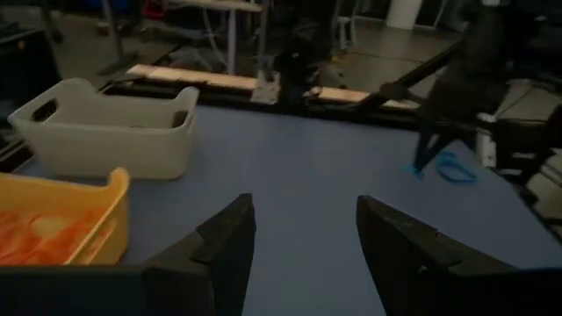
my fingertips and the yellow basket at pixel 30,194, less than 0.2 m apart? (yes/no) No
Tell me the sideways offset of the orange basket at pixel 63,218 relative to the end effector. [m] 0.245 to the left
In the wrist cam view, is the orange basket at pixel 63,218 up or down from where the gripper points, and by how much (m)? 0.105 down
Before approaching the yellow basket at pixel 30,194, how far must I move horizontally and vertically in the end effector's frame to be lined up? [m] 0.273 to the left, then 0.077 down
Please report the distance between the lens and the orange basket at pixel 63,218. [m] 0.300
